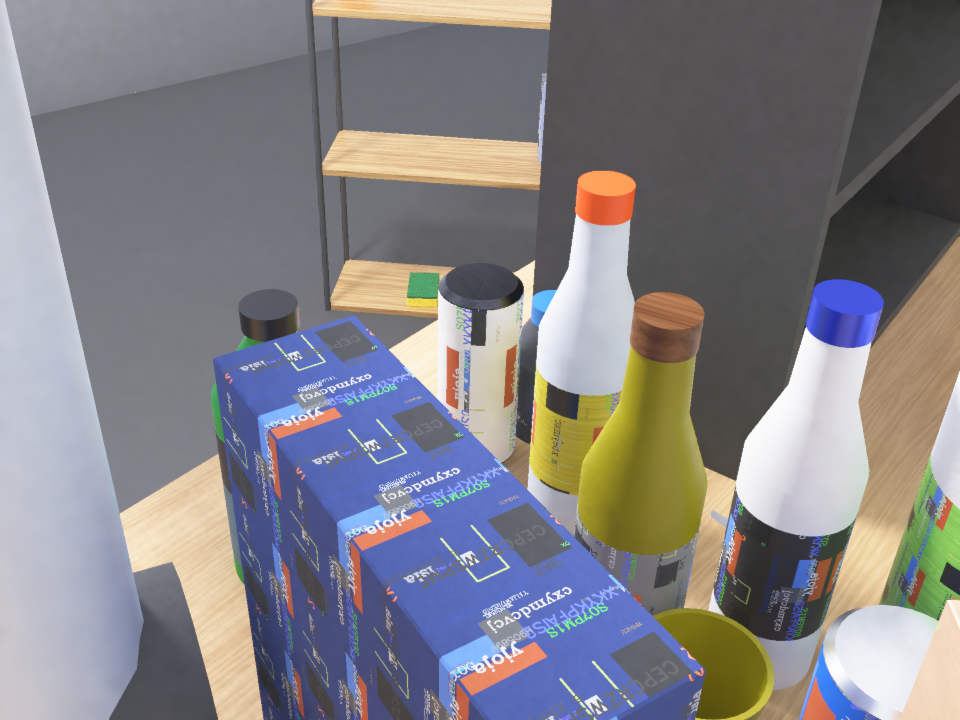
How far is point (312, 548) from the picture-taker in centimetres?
33.9

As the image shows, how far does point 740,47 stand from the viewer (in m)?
0.581

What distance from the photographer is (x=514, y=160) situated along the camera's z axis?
6.341 ft

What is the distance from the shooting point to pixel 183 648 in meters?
0.391

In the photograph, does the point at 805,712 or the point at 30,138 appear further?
the point at 805,712

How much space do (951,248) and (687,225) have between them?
0.465 m

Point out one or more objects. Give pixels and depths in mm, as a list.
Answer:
- can (481, 351): 663 mm

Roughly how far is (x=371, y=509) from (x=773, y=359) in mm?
407

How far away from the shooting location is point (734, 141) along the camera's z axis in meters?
0.608

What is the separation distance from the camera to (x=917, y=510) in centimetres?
51.0

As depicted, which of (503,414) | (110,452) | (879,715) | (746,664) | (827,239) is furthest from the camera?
(110,452)

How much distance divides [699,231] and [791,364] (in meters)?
0.100

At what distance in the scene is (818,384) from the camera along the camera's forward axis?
1.591 feet

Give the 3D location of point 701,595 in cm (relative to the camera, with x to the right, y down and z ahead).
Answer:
(13.1, 13.9, 63.6)

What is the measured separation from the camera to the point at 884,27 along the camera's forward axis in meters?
0.857

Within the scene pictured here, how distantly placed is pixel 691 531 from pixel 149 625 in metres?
0.248

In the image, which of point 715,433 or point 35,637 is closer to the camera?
point 35,637

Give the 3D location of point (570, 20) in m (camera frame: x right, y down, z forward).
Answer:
(0.054, -0.201, 0.636)
